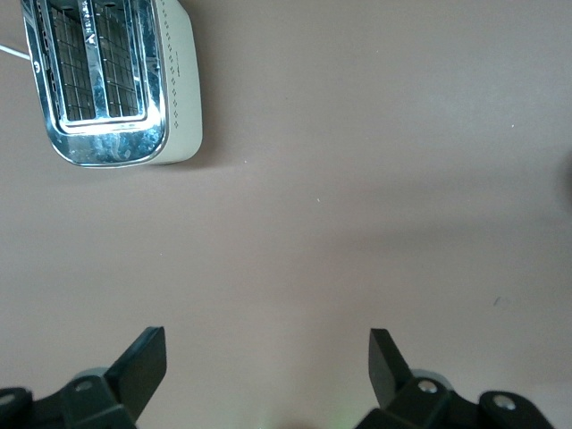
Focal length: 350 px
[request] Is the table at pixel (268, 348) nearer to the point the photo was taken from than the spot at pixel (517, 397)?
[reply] Nope.
